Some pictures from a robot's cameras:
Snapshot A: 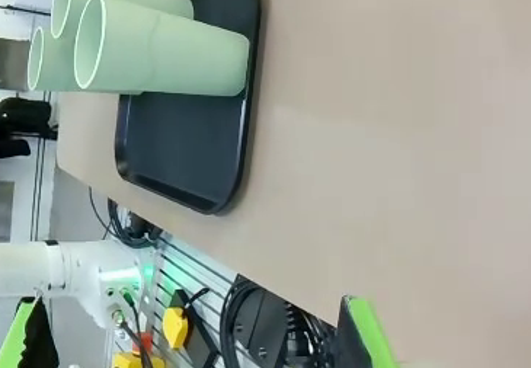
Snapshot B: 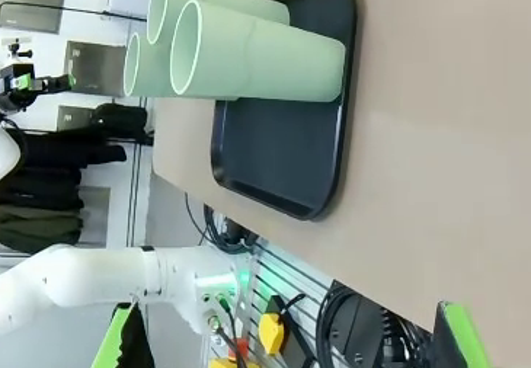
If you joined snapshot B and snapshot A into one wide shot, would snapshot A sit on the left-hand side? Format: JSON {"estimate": "no"}
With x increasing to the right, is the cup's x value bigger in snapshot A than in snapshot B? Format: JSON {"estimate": "no"}
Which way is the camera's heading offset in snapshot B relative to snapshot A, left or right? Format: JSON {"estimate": "left"}
